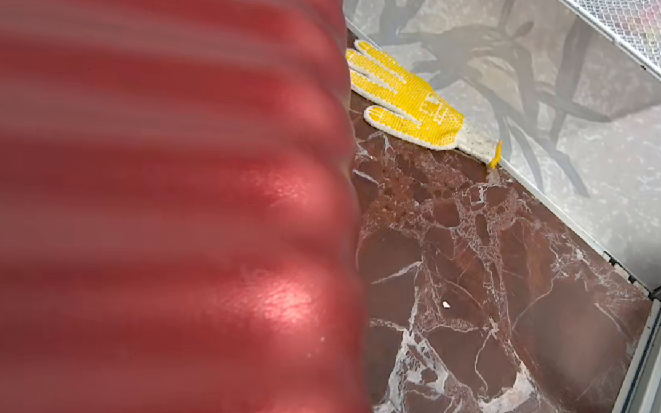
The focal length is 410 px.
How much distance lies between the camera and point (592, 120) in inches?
17.79

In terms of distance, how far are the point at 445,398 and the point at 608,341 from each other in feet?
0.663

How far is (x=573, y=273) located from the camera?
0.421 meters

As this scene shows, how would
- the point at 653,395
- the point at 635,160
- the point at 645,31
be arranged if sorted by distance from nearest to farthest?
the point at 645,31 < the point at 653,395 < the point at 635,160

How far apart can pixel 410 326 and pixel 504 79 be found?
0.340 m

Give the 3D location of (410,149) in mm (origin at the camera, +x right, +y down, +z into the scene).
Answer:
(98, -63, 482)

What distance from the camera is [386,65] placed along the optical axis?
0.544 m

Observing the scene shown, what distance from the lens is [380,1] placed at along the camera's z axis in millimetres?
615

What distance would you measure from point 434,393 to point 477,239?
0.539 ft

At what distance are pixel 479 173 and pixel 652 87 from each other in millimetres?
204

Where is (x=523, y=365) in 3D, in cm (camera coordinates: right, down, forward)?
(18.1, 14.0, 35.5)

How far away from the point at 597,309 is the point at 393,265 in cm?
23.3

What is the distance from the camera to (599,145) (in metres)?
0.457

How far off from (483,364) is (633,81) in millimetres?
332

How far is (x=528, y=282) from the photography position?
40.5 centimetres

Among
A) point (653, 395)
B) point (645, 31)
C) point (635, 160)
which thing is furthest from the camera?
point (635, 160)

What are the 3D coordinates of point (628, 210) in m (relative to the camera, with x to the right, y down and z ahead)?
(0.379, 0.003, 0.463)

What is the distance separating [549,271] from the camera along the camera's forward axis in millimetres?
417

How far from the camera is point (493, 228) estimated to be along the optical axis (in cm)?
43.8

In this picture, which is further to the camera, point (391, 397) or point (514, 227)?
point (514, 227)

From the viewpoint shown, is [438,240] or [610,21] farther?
[438,240]

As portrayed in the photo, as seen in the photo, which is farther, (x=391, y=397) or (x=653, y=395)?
(x=653, y=395)

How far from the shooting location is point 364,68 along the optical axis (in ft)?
1.743
